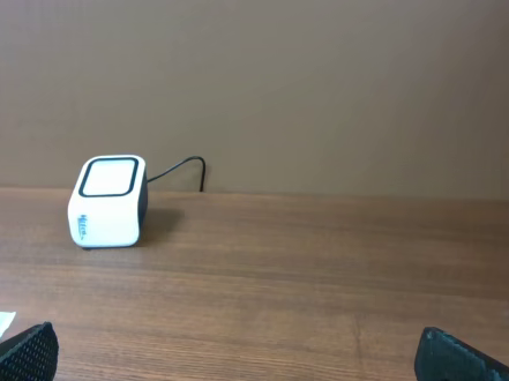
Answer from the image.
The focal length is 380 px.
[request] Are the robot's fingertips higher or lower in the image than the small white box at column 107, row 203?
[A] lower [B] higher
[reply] A
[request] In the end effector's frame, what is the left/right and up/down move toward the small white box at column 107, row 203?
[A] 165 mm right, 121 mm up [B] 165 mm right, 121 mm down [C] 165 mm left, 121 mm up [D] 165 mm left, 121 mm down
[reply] D
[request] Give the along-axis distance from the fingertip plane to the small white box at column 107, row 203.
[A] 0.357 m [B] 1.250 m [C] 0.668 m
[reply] A
